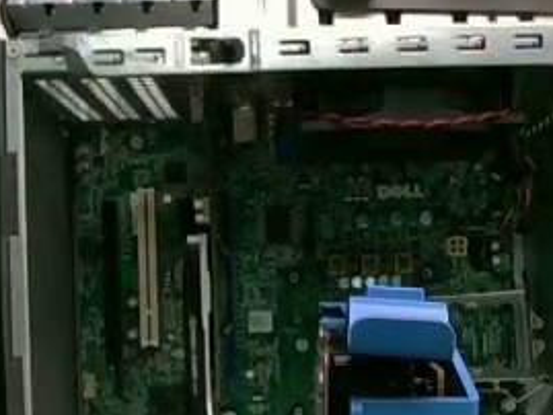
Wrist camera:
Q: Has point (276, 300) got more than 20 centimeters of space between it and the camera? Reply YES or NO.
A: YES
Q: Point (66, 198) — depth? Round it. Reply in plain English.
A: I'd estimate 45 centimeters.
Q: From the camera, how far is point (128, 303)? Round it. Reply in plain English.
A: 45 centimeters or so.
Q: What depth would a depth sensor at the camera report for point (543, 64)? Round it. Reply in plain English.
A: Roughly 30 centimeters from the viewpoint.
